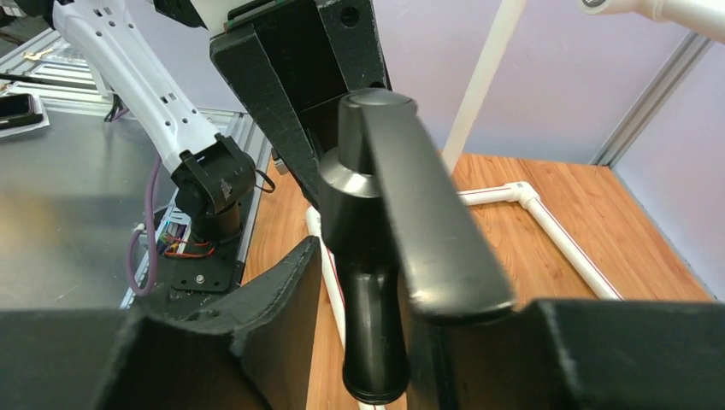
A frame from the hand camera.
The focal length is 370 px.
| measured depth of the spot at pixel column 636, row 120 | 73 centimeters |
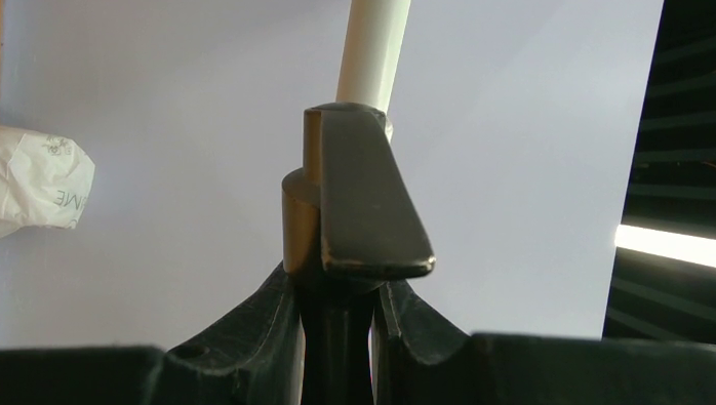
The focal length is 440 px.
| measured depth of the spot at pixel column 252, row 340 | 8 centimeters |
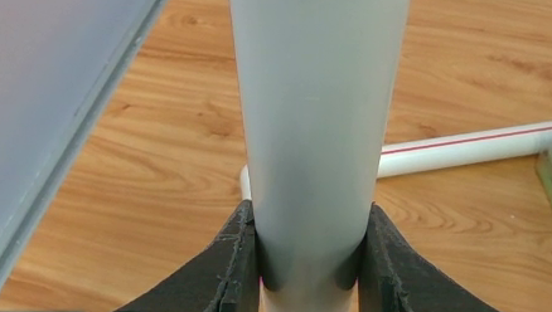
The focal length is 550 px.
| measured depth of the spot at pixel column 432, row 147 | 43 centimeters |
